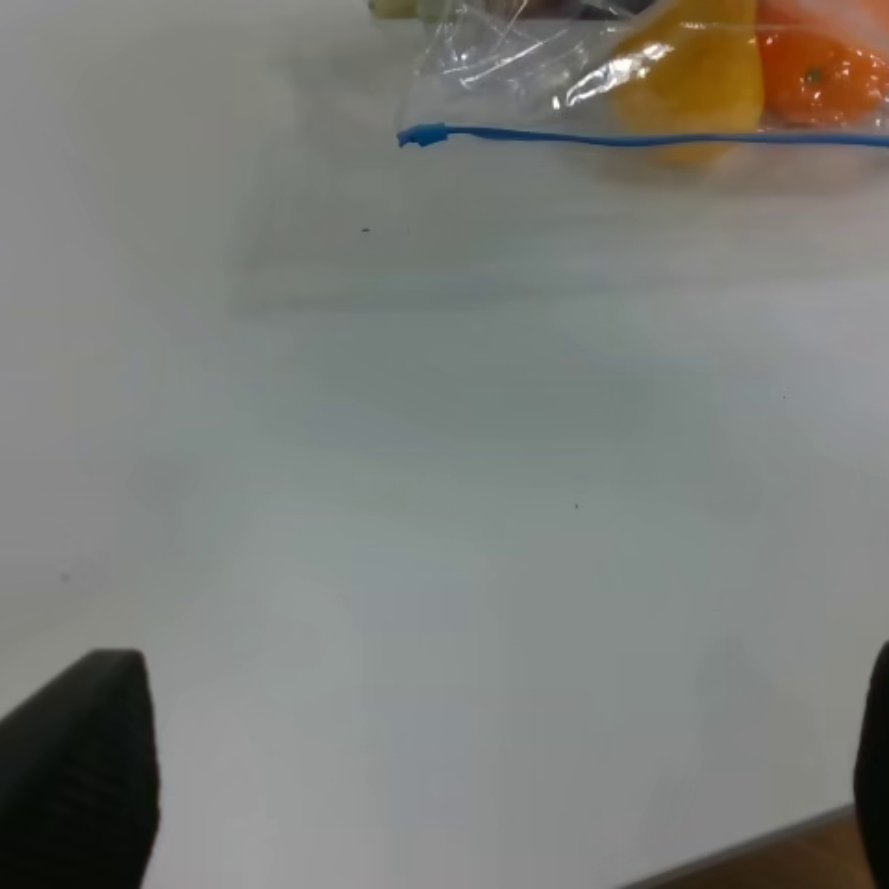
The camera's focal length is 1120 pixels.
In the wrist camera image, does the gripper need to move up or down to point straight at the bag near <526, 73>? up
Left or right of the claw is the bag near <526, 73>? right
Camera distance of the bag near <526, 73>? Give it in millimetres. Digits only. 498
